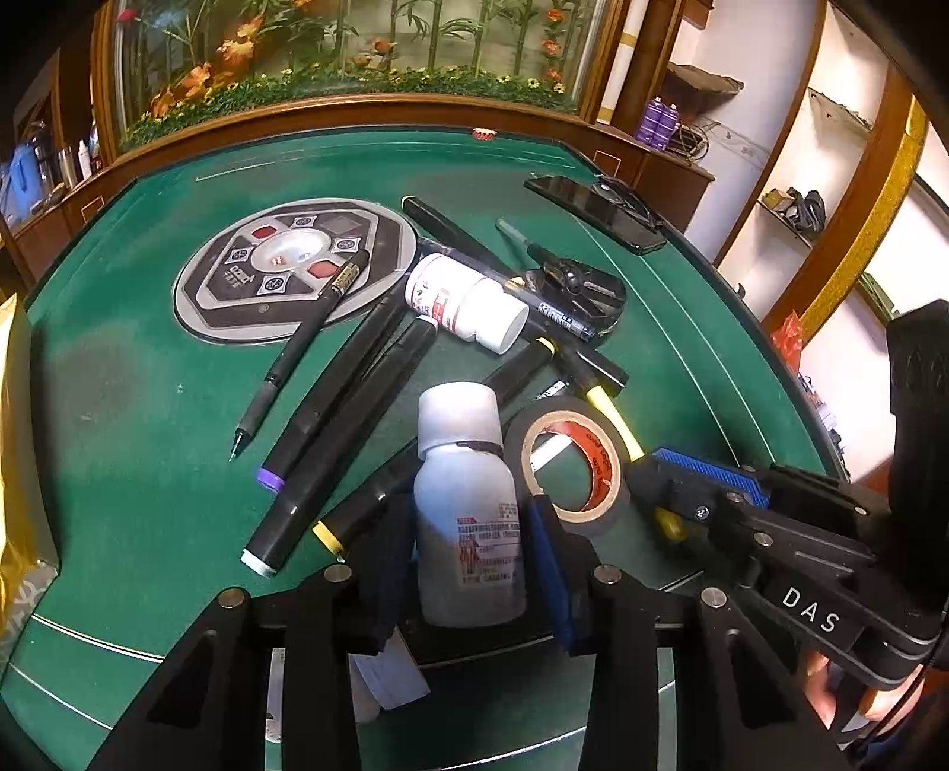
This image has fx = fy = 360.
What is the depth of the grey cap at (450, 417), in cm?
12.3
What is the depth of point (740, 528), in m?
0.08
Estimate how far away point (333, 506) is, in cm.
13.7
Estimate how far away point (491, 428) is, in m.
0.12
